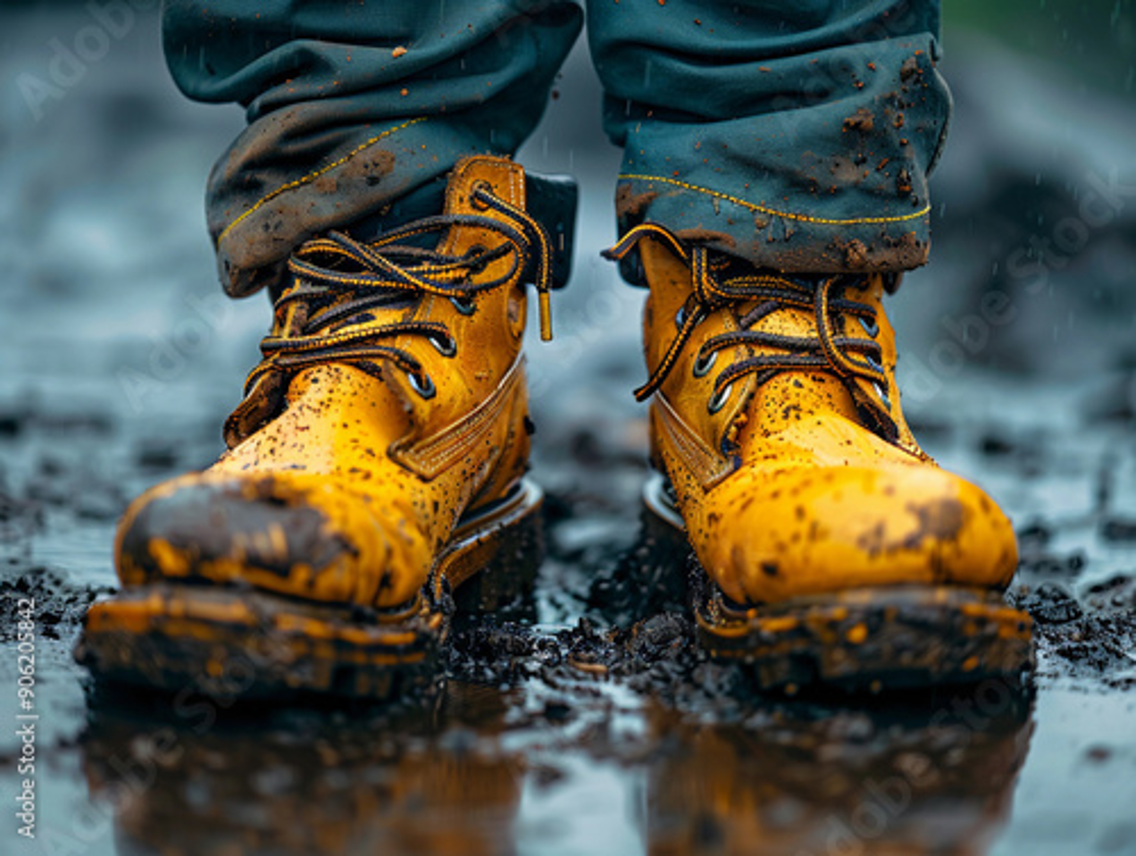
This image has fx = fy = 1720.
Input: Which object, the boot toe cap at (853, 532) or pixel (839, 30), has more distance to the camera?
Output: Pixel (839, 30).
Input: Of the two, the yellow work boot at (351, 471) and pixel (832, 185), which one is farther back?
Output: Pixel (832, 185).
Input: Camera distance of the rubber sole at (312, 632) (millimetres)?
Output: About 522 millimetres.
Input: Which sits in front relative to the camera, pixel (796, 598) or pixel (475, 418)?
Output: Pixel (796, 598).
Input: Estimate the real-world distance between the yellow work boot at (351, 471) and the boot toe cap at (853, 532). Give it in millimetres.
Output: About 168 millimetres.
